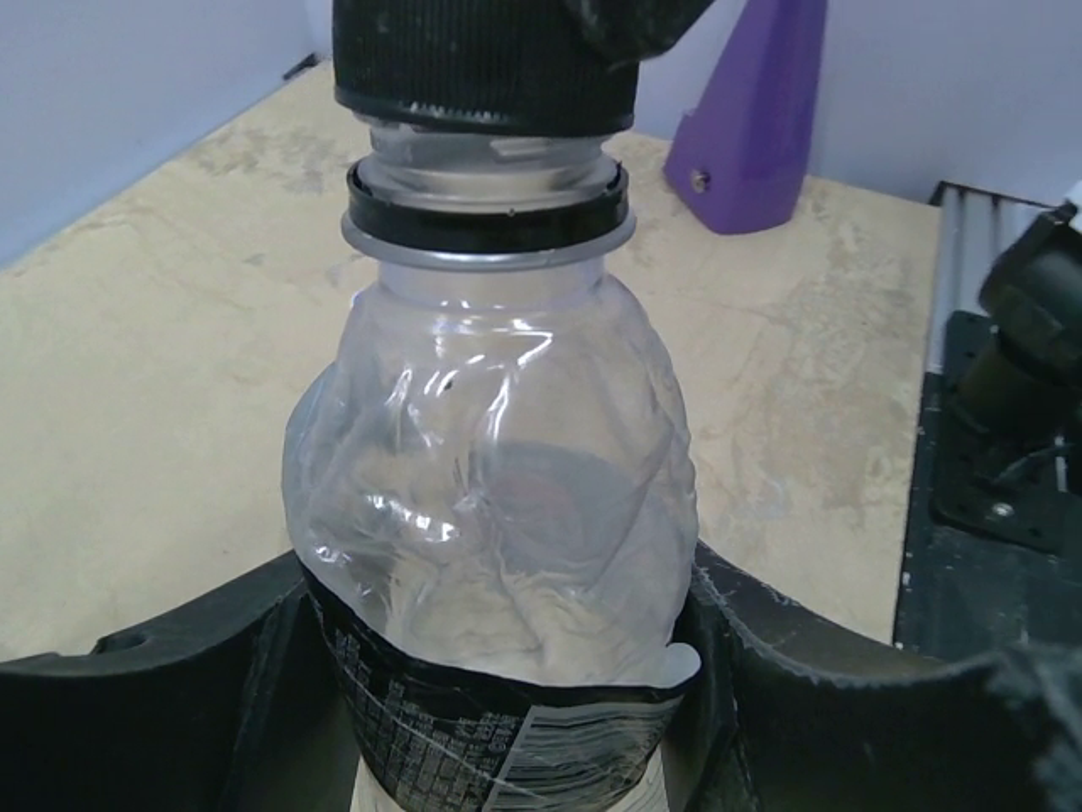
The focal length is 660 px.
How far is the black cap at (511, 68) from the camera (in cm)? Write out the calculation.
Real size ≈ 2.8 cm
Edges: (335, 68), (636, 68)
Size in pixels = 636 - 335 = 301 px
Distance from the camera = focal length · real size / size in pixels = 660 · 2.8 / 301 = 6.1 cm
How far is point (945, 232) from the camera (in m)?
0.585
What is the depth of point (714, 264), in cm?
55.1
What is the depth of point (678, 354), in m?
0.483
